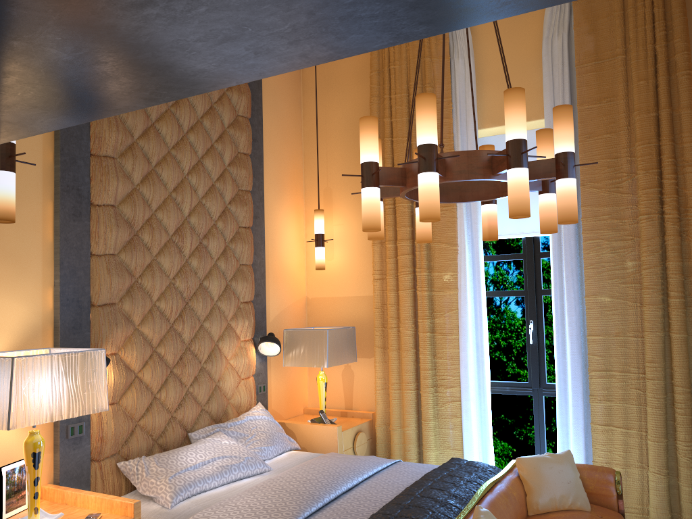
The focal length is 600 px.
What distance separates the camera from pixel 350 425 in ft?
15.9

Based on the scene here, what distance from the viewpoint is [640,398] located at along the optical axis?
410cm

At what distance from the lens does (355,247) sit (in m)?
5.35

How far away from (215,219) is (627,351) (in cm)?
306

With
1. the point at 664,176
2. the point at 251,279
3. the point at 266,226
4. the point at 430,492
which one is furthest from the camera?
the point at 266,226

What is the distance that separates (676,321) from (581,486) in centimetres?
132

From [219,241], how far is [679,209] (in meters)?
3.19

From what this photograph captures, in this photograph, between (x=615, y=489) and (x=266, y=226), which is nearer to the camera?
(x=615, y=489)

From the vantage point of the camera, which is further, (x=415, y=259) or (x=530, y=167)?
(x=415, y=259)

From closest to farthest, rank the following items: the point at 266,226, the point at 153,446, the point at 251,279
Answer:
the point at 153,446 < the point at 251,279 < the point at 266,226

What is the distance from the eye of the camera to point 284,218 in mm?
5314

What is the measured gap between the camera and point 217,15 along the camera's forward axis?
1.03 meters

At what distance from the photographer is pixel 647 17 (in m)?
4.11

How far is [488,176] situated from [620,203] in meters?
2.03

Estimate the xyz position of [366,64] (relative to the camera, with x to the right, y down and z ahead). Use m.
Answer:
(0.18, -1.86, 5.36)

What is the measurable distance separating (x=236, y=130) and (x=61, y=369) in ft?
8.30

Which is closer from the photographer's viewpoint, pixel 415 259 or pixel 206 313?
pixel 206 313

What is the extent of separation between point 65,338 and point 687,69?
4.23 metres

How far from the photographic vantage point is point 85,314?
340 centimetres

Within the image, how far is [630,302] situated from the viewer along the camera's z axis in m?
4.15

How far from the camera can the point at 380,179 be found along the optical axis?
2798mm

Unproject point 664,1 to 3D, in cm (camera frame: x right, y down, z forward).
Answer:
(218, -186, 411)

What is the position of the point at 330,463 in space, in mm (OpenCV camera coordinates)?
(-96, 1210, 3793)
